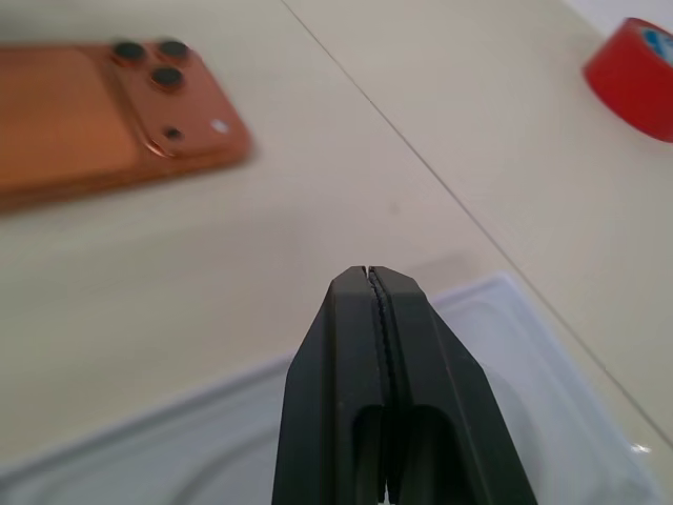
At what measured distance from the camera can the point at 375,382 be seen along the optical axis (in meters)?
0.060

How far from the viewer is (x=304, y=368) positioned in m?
0.066

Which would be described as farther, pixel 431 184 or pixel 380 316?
pixel 431 184

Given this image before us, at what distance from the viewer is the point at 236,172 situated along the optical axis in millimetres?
182

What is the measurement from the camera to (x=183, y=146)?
0.563ft

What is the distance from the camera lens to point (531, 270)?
0.197 metres

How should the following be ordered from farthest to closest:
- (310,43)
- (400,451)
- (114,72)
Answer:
(310,43) > (114,72) > (400,451)

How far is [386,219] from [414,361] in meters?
0.132

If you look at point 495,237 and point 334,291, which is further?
point 495,237

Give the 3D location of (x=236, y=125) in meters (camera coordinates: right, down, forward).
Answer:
(-0.043, -0.057, 0.188)

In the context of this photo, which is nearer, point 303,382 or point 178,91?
point 303,382

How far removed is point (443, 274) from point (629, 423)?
0.093m

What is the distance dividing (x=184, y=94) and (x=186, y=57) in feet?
0.086

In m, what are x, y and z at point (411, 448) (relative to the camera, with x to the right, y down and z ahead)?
(0.012, 0.028, 0.059)

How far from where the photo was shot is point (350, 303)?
74 millimetres

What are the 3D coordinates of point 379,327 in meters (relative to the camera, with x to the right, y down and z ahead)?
(0.008, 0.013, 0.071)

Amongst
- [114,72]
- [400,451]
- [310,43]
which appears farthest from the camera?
[310,43]

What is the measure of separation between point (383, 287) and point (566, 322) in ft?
0.475

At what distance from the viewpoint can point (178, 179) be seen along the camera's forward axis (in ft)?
0.561

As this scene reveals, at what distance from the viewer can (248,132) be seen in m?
0.196

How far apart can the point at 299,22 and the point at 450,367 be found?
263 mm

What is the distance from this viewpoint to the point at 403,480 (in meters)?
0.061
